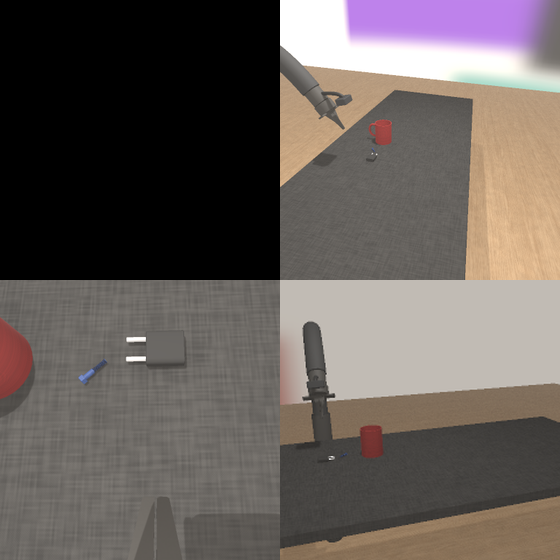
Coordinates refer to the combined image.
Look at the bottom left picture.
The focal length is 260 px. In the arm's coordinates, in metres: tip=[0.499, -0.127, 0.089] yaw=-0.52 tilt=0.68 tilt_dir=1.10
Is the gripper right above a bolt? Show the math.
Bolt: at (91, 371)
Spot straight below the gripper: (162, 475)
Error right in the picture ≈ -0.065 m
Error up in the picture ≈ 0.088 m
Picture right, in the arm's axes = (cos(yaw), sin(yaw)) = (cos(-0.52), sin(-0.52)) = (0.868, -0.497)
Picture up, in the arm's axes = (-sin(yaw), cos(yaw)) = (0.497, 0.868)
Move = error right × picture right + error up × picture up = -0.065 × (0.868, -0.497) + 0.088 × (0.497, 0.868) = (-0.013, 0.109) m
Goal = tip + move = (0.499, -0.127) + (-0.013, 0.109) = (0.486, -0.018) m
Length of the move = √((-0.013)² + 0.109²) = 0.110 m
Lined up (within 0.02 m)? 0.110 ≥ 0.02, so no
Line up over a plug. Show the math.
Plug: at (161, 348)
Spot straight below the gripper: (162, 475)
Error right in the picture ≈ -0.002 m
Error up in the picture ≈ 0.108 m
Picture right, in the arm's axes = (cos(yaw), sin(yaw)) = (cos(-0.52), sin(-0.52)) = (0.868, -0.497)
Picture up, in the arm's axes = (-sin(yaw), cos(yaw)) = (0.497, 0.868)
Move = error right × picture right + error up × picture up = -0.002 × (0.868, -0.497) + 0.108 × (0.497, 0.868) = (0.052, 0.095) m
Goal = tip + move = (0.499, -0.127) + (0.052, 0.095) = (0.551, -0.032) m
Length of the move = √(0.052² + 0.095²) = 0.108 m
Lined up before the move (within 0.02 m)? 0.108 ≥ 0.02, so no
